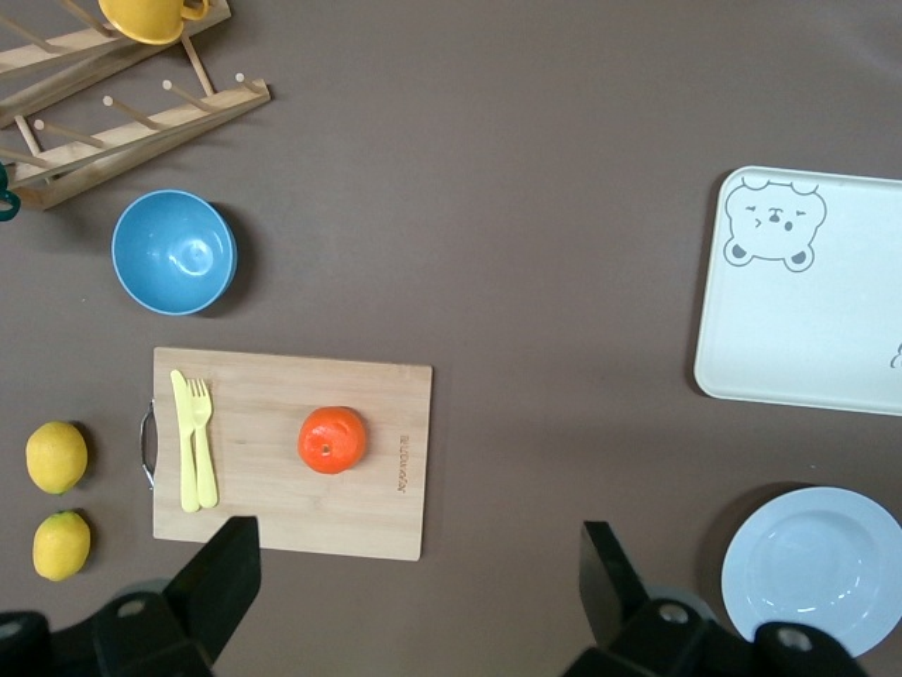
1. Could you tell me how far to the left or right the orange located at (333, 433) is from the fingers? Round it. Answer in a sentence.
Centering the tool tip on the orange located at (333, 433) calls for a sideways translation of 12 centimetres to the left.
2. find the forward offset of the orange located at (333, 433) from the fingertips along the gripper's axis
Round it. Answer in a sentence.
The along-axis distance from the fingertips to the orange located at (333, 433) works out to 42 centimetres.
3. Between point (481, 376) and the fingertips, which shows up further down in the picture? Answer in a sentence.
The fingertips are further down in the picture.
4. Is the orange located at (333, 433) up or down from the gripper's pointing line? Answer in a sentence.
In the tool frame, the vertical direction toward the orange located at (333, 433) is down.
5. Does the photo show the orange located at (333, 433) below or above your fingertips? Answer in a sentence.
In the photo, the orange located at (333, 433) is above the fingertips.
